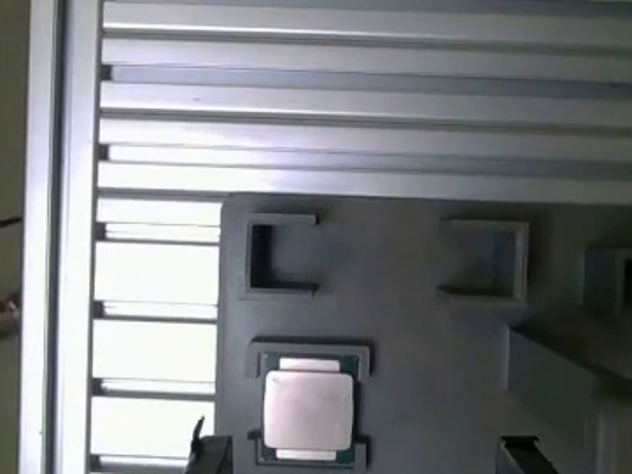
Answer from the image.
What's the distance from my viewpoint to the spot at (475, 359)?
A. 56 cm
B. 34 cm
B.
What's the distance from my viewpoint to the cpu near (310, 411)?
A. 113 cm
B. 61 cm
C. 18 cm
D. 33 cm
D.
Based on this photo, what's the distance between the spot at (501, 91) and the grey tray near (415, 341)?
A. 9 cm
B. 13 cm
C. 19 cm
D. 27 cm
B.
Work out how far the cpu near (310, 411) is from the spot at (67, 67).
A. 44 cm
B. 21 cm
C. 91 cm
B.
